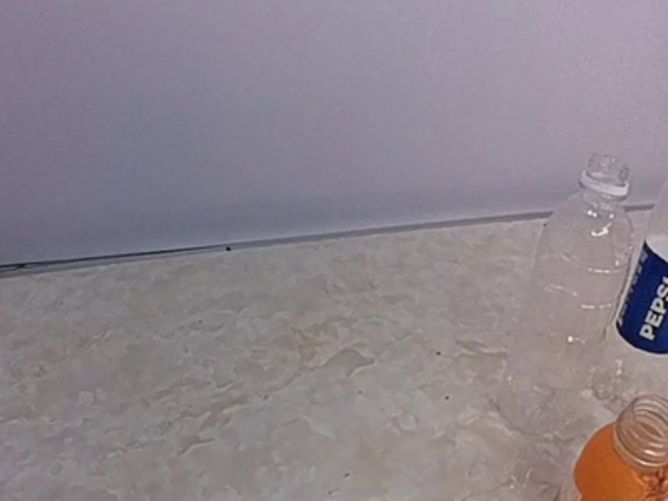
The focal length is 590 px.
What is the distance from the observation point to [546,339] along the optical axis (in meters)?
0.385

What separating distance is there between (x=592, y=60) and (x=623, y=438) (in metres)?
0.538

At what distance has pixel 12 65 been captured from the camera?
47.9cm

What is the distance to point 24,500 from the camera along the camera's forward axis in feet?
1.085

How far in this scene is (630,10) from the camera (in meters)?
0.649

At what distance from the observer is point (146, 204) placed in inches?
23.60

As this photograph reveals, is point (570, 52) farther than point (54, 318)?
Yes

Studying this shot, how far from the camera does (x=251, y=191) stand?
62.9 cm

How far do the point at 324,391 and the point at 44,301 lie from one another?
287mm

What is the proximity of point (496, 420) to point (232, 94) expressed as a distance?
388mm

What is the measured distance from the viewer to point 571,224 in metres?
0.354

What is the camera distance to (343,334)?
1.667 ft

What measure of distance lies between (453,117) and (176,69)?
0.311 metres

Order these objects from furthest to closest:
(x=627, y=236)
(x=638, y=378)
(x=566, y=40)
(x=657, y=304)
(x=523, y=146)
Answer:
(x=523, y=146)
(x=566, y=40)
(x=638, y=378)
(x=657, y=304)
(x=627, y=236)

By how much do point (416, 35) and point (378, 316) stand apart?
29.5cm

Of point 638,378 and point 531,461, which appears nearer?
point 531,461

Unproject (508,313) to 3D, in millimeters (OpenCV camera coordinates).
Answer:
(168, 58, 549)

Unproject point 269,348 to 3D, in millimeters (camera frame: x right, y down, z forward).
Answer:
(-53, 81, 485)

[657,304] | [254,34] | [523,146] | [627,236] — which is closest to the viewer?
[627,236]

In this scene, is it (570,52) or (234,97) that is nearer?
(234,97)

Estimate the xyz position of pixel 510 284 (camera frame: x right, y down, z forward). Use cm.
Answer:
(18.2, 3.4, 59.2)

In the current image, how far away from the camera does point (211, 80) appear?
1.817ft

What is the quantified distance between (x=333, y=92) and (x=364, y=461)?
37.3 centimetres
